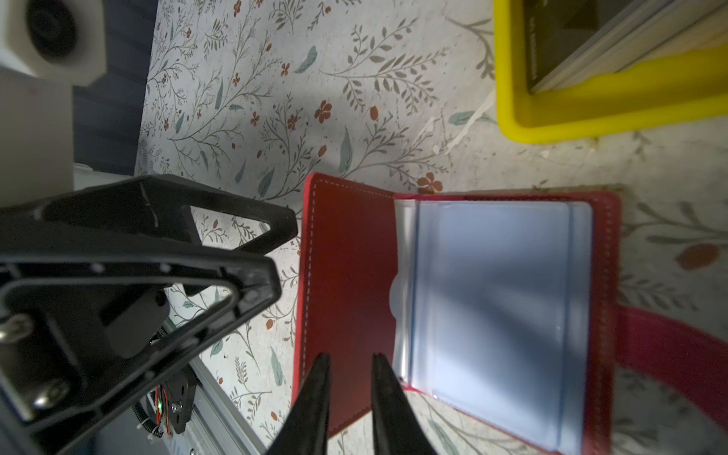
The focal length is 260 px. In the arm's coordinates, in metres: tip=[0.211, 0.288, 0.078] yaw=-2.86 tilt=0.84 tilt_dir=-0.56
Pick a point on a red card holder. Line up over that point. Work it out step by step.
Red card holder: at (346, 256)
Spot straight below the gripper: (412, 330)
Offset right in the picture ≈ -0.011 m
Offset up in the picture ≈ 0.038 m
Picture right, in the arm's axes = (cos(yaw), sin(yaw)) = (cos(-2.86), sin(-2.86)) = (-0.961, -0.278)
Picture up, in the arm's axes = (-sin(yaw), cos(yaw)) = (0.278, -0.961)
Move = offset right × picture right + offset up × picture up = -0.011 × (-0.961, -0.278) + 0.038 × (0.278, -0.961) = (0.021, -0.033) m
Target = tip + move = (0.211, 0.288) + (0.021, -0.033) = (0.232, 0.255) m
Distance to move = √(0.021² + (-0.033)²) = 0.039 m
Lined up before moving (within 0.02 m)? 0.039 ≥ 0.02, so no
